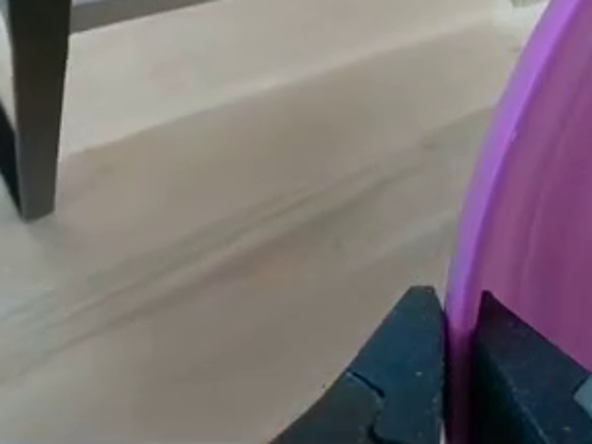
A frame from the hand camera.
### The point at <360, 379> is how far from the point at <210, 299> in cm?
Measured in 3D, the distance from the point at <210, 299> to the point at <360, 379> is 21.0 cm.

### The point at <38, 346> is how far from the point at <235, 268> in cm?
Measured in 3D, the distance from the point at <235, 268> to the point at <38, 346> is 7.7 cm.

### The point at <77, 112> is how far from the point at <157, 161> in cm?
Measured in 3D, the distance from the point at <157, 161> to the point at <77, 112> is 3.6 cm.

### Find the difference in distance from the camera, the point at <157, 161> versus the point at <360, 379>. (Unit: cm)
The camera's distance to the point at <157, 161> is greater than its distance to the point at <360, 379> by 21.3 cm.

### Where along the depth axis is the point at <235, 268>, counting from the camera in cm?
As far as I can tell, the point at <235, 268> is 28.5 cm from the camera.

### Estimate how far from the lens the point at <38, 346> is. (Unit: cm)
The camera sees the point at <38, 346> at a depth of 25.5 cm.

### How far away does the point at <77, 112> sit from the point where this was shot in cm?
Along the camera's viewing axis, the point at <77, 112> is 28.0 cm out.

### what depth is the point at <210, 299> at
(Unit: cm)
The range from the camera to the point at <210, 299> is 27.8 cm.

